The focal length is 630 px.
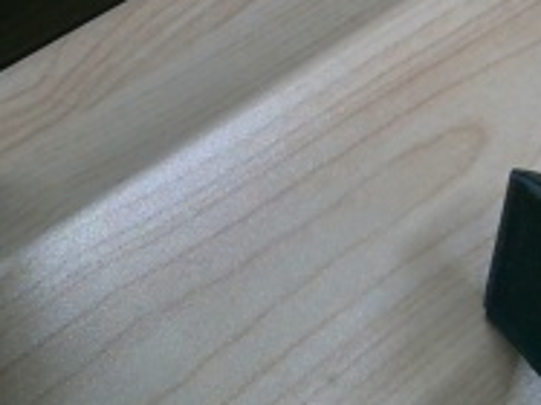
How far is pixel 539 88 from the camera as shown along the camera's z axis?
4.98 inches

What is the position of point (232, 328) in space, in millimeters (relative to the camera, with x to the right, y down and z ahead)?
(-6, 20, 99)

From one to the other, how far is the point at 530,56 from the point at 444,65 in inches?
0.69

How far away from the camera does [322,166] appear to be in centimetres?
11.3

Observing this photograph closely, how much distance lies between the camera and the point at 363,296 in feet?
0.341

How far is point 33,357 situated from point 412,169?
7.2 cm

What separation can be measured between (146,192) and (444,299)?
5.2 cm

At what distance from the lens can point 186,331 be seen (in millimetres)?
98

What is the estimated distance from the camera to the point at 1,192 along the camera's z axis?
10.4cm

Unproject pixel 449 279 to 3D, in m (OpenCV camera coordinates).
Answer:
(0.029, 0.013, 0.107)

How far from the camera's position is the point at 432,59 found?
0.415 ft

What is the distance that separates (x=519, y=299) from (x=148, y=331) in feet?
0.178

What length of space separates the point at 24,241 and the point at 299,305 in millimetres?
46

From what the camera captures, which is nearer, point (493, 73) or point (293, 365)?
point (293, 365)

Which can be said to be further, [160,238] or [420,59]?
[420,59]

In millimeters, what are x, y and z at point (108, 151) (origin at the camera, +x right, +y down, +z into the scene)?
(-29, -9, 110)

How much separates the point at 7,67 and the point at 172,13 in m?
0.034

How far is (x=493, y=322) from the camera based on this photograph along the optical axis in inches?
4.10

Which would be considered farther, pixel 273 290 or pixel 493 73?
pixel 493 73

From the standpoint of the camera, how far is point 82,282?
0.324 feet

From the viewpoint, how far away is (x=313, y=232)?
0.353 feet
